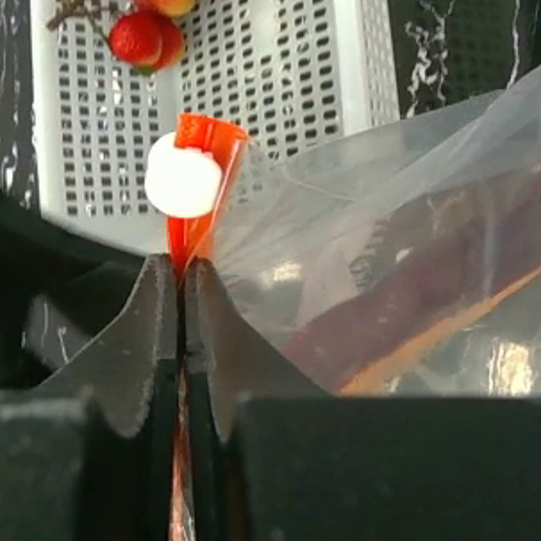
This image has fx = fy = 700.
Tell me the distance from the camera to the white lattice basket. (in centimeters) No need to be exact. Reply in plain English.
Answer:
The camera is separated from the white lattice basket by 47 centimeters.
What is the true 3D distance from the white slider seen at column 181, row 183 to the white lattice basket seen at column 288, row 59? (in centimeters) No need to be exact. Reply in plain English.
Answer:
The straight-line distance between the white slider seen at column 181, row 183 and the white lattice basket seen at column 288, row 59 is 34 centimeters.
